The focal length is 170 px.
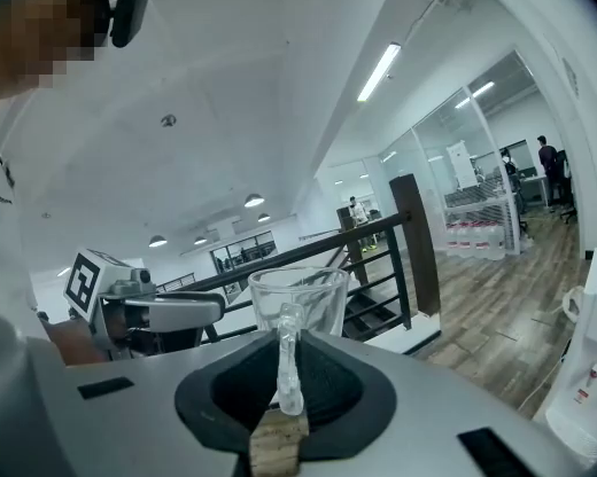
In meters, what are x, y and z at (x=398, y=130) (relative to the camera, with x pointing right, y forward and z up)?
(1.966, 2.847, 2.121)

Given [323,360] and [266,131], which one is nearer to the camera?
[323,360]

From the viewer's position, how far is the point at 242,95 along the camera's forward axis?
234.1 cm

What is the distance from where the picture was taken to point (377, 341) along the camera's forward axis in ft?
3.972

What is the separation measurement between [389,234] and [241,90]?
3005 mm

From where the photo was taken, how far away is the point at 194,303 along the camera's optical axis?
0.503ft

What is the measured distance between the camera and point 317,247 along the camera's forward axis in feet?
3.564

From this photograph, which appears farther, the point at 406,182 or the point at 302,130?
the point at 302,130

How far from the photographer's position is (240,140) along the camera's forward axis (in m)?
3.387

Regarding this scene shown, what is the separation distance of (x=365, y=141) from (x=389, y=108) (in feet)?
3.228

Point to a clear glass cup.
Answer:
(297,294)

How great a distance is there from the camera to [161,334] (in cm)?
14.9

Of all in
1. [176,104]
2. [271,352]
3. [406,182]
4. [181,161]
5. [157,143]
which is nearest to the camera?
[271,352]

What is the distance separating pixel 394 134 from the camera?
301.6 centimetres

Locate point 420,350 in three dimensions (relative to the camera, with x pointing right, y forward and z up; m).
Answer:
(0.933, 1.013, -0.829)

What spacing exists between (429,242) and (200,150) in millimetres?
4105

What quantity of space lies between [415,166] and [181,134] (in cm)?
438.8

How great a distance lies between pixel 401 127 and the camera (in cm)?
276.6
